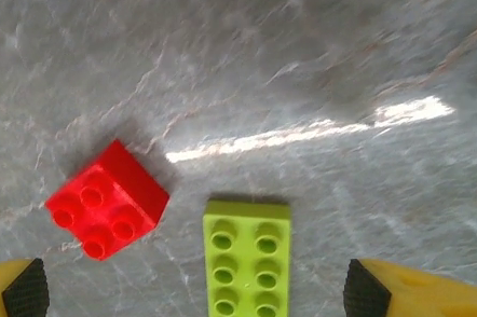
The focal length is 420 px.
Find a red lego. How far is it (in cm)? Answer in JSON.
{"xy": [113, 203], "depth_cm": 14.9}
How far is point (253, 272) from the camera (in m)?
0.16
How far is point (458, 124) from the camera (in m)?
0.13
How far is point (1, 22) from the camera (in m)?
0.15
